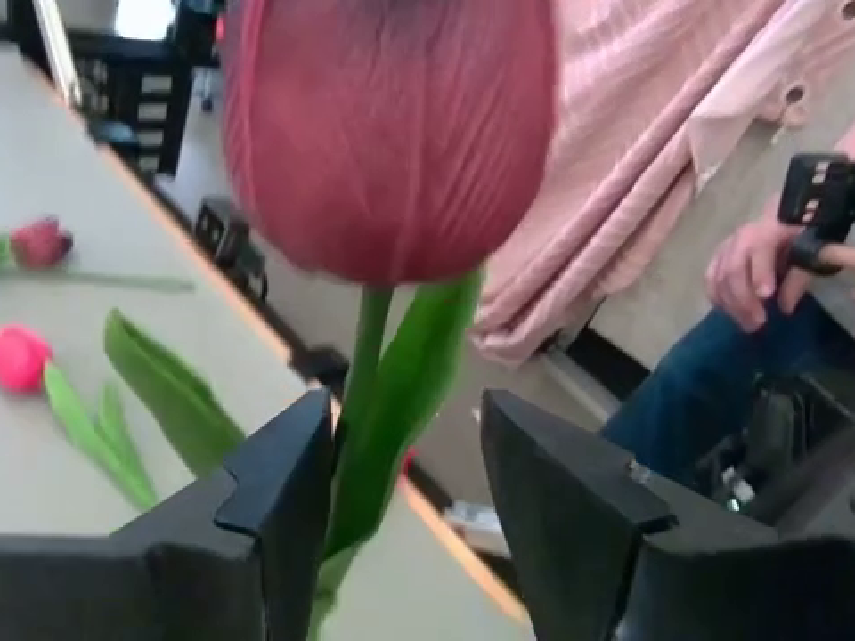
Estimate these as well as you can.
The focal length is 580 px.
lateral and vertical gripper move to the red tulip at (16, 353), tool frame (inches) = left 9, down 3
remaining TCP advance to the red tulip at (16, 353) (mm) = 227
